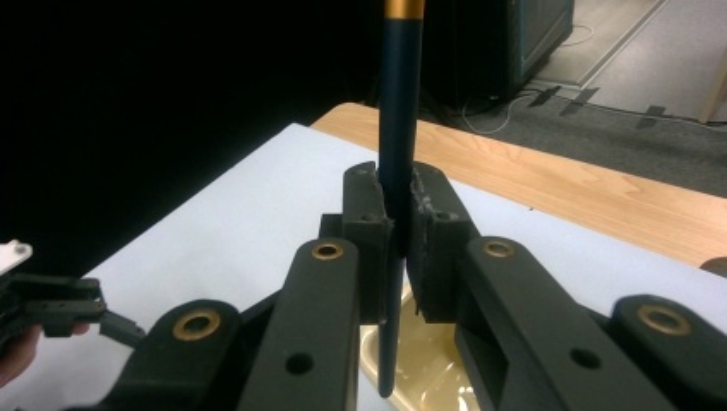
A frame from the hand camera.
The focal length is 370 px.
How much larger is the depth of the point at column 117, row 257 than that of the point at column 270, row 281, in millimeters? Just the number. Answer: 97
Which is at a greater distance from the camera, the point at column 580, row 136 or the dark blue pen at column 398, row 129? Answer: point at column 580, row 136
From this vantage point, how far off is the point at column 530, row 204, in millimeters? Just the number. Answer: 383
Which object lies further away from the lens, the point at column 242, row 204 or the point at column 606, row 55? Answer: point at column 606, row 55
Tell me how far into the scene the point at column 172, row 259 sits, measured from the camera. Answer in millimeters. Just the number. Answer: 448
What is the true 3D distance from the point at column 530, row 204 to the dark blue pen at column 398, row 129, in millimeters? Just the number. Answer: 333
